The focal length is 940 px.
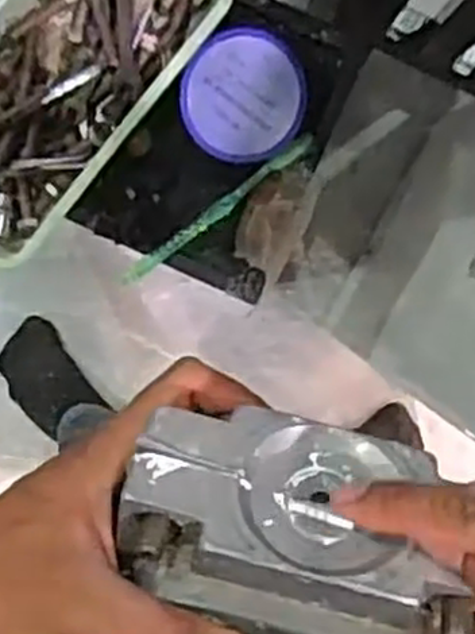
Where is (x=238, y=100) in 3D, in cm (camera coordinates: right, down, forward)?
(-0.1, -15.8, 73.1)

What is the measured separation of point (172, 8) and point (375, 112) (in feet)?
1.740

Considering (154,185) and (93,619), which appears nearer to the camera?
(93,619)

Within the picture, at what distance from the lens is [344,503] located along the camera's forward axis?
288mm

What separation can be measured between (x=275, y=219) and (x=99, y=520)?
0.473 meters

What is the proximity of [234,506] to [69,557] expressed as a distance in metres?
0.059

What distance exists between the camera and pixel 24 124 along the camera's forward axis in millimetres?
742

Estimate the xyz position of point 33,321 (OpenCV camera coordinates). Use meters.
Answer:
(-0.262, 0.008, 1.196)

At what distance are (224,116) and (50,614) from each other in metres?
0.507

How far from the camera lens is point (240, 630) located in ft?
0.947

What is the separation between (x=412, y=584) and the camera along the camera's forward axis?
279mm

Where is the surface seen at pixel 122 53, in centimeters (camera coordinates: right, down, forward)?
(-8.8, -19.6, 74.3)

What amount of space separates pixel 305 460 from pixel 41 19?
0.547 m

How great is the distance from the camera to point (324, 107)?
2.596ft

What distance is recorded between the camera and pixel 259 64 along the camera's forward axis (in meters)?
0.729

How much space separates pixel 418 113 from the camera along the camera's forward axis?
1.204m

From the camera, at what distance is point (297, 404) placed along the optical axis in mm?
1239

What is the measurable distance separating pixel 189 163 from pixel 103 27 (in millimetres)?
128

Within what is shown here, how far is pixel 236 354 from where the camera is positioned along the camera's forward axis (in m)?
1.230
